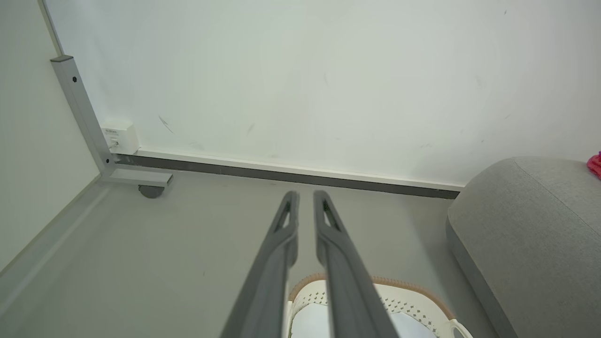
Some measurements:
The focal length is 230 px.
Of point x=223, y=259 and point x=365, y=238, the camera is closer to point x=223, y=259.
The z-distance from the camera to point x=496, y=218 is 0.50 meters.
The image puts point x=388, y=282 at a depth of 0.42 meters.
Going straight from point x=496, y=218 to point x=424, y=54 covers 0.44 meters.
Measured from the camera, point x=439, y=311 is 0.40 meters away.
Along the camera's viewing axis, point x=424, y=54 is 0.59 meters out.
